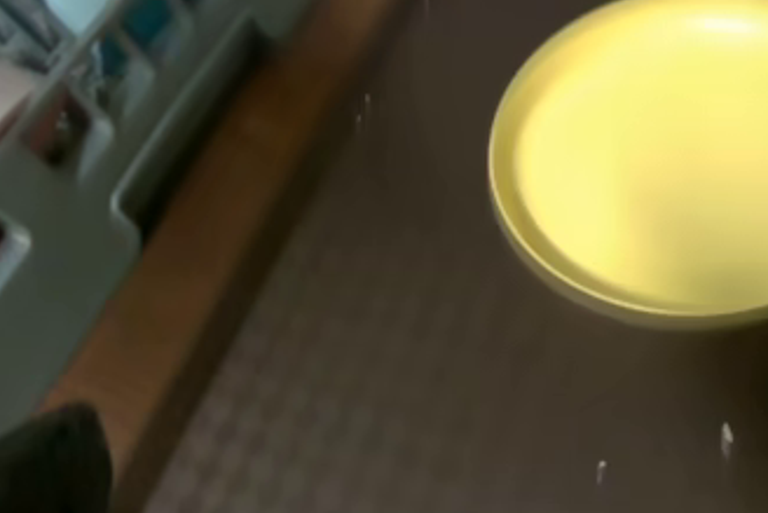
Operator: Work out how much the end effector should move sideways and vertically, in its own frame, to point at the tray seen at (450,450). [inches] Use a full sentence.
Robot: The in-plane displacement from the gripper axis to the tray seen at (450,450) amounts to 0.4 inches to the left and 6.1 inches down.
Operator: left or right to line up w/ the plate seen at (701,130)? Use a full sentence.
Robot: To line up with the plate seen at (701,130), the gripper must shift right.
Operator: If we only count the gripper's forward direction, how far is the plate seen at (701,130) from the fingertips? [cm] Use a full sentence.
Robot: Counting only the direction the gripper points, the plate seen at (701,130) is ahead of the jaw tips by 27.3 centimetres.
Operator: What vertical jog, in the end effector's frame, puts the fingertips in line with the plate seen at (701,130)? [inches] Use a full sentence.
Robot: The up/down offset of the plate seen at (701,130) from the tool axis, in gripper coordinates, is 2.1 inches down.
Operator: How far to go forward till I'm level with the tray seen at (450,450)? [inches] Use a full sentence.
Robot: The remaining forward travel before the fingers are even with the tray seen at (450,450) is 6.6 inches.
